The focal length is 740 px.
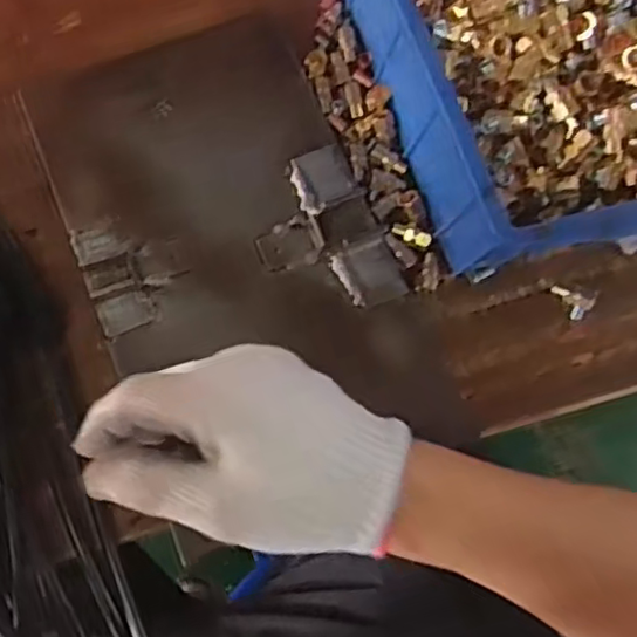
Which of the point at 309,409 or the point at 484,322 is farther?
the point at 484,322

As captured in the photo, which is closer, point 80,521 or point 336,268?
point 80,521

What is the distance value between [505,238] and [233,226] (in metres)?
0.151

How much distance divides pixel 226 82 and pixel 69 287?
0.523ft

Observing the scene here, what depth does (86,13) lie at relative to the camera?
1.528 feet

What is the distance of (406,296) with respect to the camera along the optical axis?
1.491ft

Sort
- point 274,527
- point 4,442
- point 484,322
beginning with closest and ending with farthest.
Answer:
1. point 274,527
2. point 4,442
3. point 484,322

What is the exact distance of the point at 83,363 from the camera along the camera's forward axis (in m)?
0.426

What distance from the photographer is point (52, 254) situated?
0.436 meters

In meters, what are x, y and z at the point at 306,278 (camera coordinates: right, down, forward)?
(-0.010, -0.025, 0.441)

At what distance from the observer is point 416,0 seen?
41.8cm

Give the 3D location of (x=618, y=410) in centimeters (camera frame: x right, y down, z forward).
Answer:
(46.2, 14.3, 129.4)

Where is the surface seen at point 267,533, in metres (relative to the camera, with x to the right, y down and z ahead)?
(-0.024, 0.092, 0.325)

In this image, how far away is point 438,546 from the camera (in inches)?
13.57

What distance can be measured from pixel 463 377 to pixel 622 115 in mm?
164

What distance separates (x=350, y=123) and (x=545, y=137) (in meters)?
0.115

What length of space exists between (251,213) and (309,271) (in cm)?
5.0

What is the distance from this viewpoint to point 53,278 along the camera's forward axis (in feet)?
1.422

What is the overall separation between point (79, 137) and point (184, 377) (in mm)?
189

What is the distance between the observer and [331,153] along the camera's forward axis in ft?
1.520

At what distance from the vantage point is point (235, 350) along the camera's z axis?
1.100 feet

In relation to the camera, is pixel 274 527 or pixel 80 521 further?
pixel 80 521

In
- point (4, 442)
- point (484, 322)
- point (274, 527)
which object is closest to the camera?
point (274, 527)
